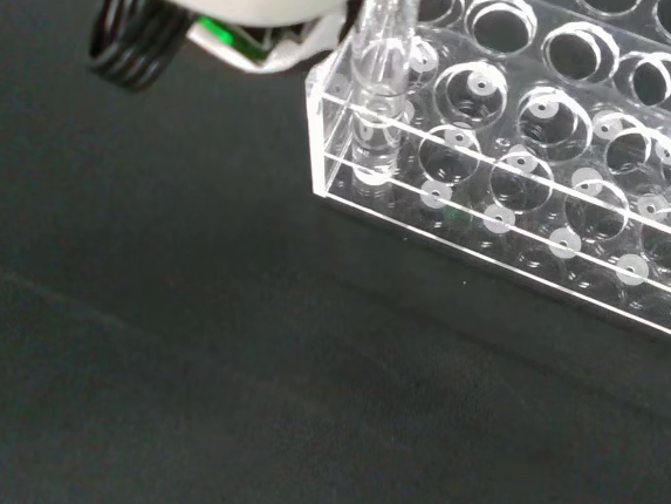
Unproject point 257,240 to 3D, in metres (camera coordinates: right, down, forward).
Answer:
(-0.028, -0.004, 0.258)

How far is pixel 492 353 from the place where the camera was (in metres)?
0.246

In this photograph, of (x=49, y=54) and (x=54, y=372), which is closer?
(x=54, y=372)

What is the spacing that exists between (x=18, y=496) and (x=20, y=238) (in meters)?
0.087

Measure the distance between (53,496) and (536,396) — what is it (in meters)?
0.160

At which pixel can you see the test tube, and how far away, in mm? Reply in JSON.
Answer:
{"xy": [383, 63], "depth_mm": 200}

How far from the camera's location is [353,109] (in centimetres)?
20.3

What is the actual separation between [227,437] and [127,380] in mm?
39

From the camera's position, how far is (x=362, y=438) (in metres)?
0.237

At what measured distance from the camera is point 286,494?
0.759 feet

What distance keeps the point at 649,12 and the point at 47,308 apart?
0.706ft

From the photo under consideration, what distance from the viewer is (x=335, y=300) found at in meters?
0.251

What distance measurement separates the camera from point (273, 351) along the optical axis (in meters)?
0.246

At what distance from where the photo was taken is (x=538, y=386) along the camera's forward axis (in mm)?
242

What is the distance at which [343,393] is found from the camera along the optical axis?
241mm

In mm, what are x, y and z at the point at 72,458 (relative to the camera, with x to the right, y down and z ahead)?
(-85, 67, 234)

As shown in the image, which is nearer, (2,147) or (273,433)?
(273,433)
